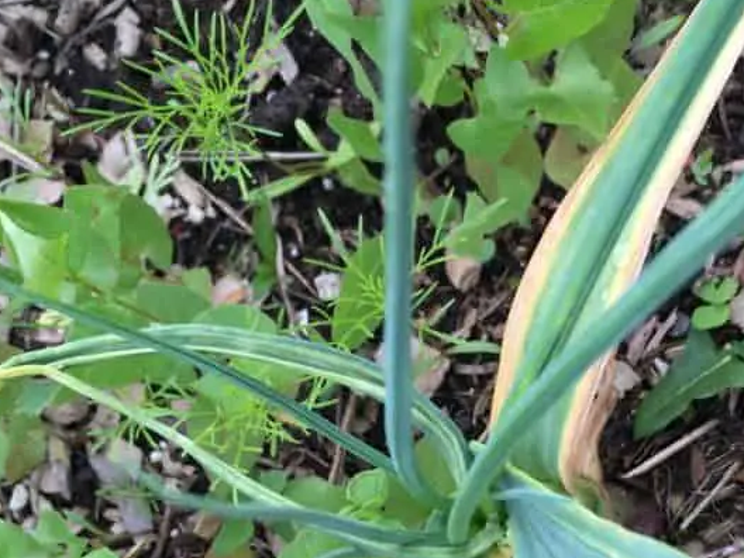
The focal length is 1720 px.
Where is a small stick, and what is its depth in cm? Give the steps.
Location: (671, 450)
Opposite edges: (623, 479), (716, 420)
Span in the image = sqrt((716 - 623)^2 + (479 - 420)^2) = 110 px
True span: about 4.4 cm
Distance = focal length * true span / span in the image = 1720 * 4.4 / 110 = 68.8 cm
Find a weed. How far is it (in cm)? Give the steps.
Location: (199, 93)
Opposite edges: (145, 147), (298, 14)
Span in the image = sqrt((298 - 145)^2 + (147 - 14)^2) = 203 px
True span: about 8.3 cm
Distance = focal length * true span / span in the image = 1720 * 8.3 / 203 = 70.3 cm
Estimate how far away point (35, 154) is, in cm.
73.7
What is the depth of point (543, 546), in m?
0.52
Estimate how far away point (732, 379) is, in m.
0.67
